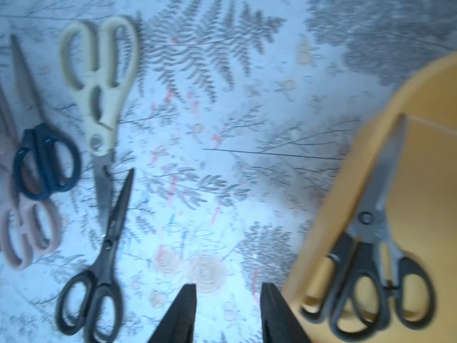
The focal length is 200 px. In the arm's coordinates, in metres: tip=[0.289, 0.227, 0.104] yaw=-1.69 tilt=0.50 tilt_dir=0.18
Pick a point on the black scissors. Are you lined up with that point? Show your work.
Black scissors: pixel (98, 280)
Going straight down, the gripper lands at: (244, 240)
Gap right in the picture ≈ -0.147 m
Gap up in the picture ≈ -0.043 m
Picture right, in the arm's axes = (cos(yaw), sin(yaw)) = (cos(-1.69), sin(-1.69)) = (-0.119, -0.993)
Picture up, in the arm's axes = (-sin(yaw), cos(yaw)) = (0.993, -0.119)
Move = gap right × picture right + gap up × picture up = -0.147 × (-0.119, -0.993) + (-0.043) × (0.993, -0.119) = (-0.025, 0.151) m
Target = tip + move = (0.289, 0.227) + (-0.025, 0.151) = (0.264, 0.378) m
Length of the move = √((-0.025)² + 0.151²) = 0.153 m
Lined up (within 0.02 m)? 0.153 ≥ 0.02, so no
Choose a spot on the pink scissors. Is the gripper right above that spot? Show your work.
Pink scissors: pixel (18, 206)
Going straight down, the gripper lands at: (244, 240)
Gap right in the picture ≈ -0.244 m
Gap up in the picture ≈ 0.024 m
Picture right, in the arm's axes = (cos(yaw), sin(yaw)) = (cos(-1.69), sin(-1.69)) = (-0.119, -0.993)
Picture up, in the arm's axes = (-sin(yaw), cos(yaw)) = (0.993, -0.119)
Move = gap right × picture right + gap up × picture up = -0.244 × (-0.119, -0.993) + 0.024 × (0.993, -0.119) = (0.053, 0.239) m
Target = tip + move = (0.289, 0.227) + (0.053, 0.239) = (0.342, 0.466) m
Length of the move = √(0.053² + 0.239²) = 0.245 m
Lined up (within 0.02 m)? 0.245 ≥ 0.02, so no
